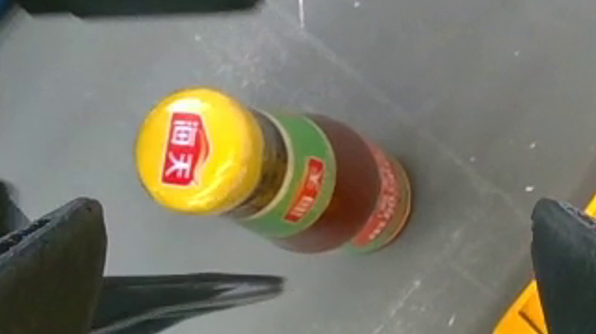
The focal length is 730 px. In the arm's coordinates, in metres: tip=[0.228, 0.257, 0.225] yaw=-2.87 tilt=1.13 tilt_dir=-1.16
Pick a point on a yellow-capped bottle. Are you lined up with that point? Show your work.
Yellow-capped bottle: pixel (296, 177)
Going straight down, the gripper lands at: (440, 263)
Error right in the image ≈ -0.023 m
Error up in the image ≈ 0.018 m
Image right, in the arm's axes = (cos(yaw), sin(yaw)) = (cos(-2.87), sin(-2.87)) = (-0.963, -0.268)
Image up, in the arm's axes = (-sin(yaw), cos(yaw)) = (0.268, -0.963)
Move = error right · image right + error up · image up = -0.023 · (-0.963, -0.268) + 0.018 · (0.268, -0.963) = (0.027, -0.011) m
Goal = tip + move = (0.228, 0.257) + (0.027, -0.011) = (0.255, 0.246) m
Length of the move = √(0.027² + (-0.011)²) = 0.029 m
Lined up (within 0.02 m)? 0.029 ≥ 0.02, so no
